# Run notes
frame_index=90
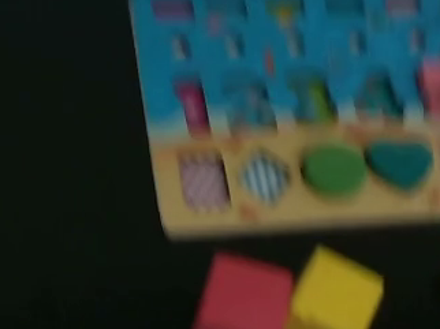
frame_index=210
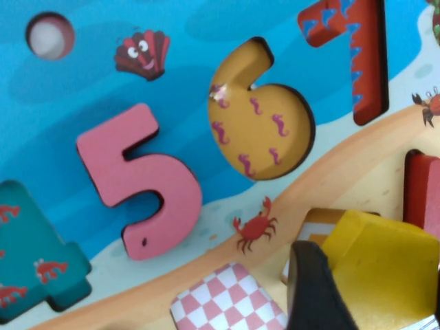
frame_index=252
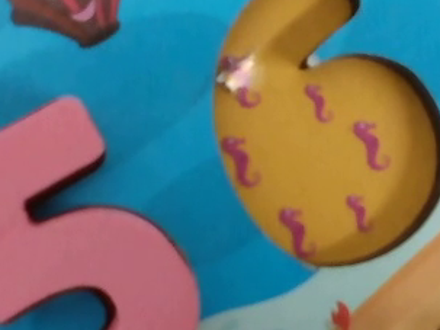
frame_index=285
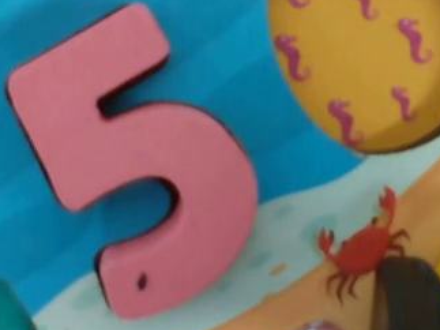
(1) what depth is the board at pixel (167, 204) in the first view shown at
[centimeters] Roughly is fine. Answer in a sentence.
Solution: As far as I can tell, the board at pixel (167, 204) in the first view shown is 46 centimetres from the camera.
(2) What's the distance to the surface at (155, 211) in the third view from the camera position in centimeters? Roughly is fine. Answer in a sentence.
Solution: The surface at (155, 211) in the third view sits 11 centimetres from the camera.
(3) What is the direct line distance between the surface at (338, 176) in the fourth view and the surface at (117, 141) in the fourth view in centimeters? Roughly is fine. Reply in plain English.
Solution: Straight-line distance, the surface at (338, 176) in the fourth view to the surface at (117, 141) in the fourth view: 3 centimetres.
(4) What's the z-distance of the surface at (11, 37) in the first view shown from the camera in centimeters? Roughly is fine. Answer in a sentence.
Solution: Along the camera's viewing axis, the surface at (11, 37) in the first view shown is 51 centimetres out.
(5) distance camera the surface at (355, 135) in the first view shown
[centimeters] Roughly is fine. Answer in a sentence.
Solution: The surface at (355, 135) in the first view shown is at a depth of 51 centimetres.
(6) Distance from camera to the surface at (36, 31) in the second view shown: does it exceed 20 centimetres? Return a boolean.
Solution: False
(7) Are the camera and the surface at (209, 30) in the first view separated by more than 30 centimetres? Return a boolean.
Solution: True
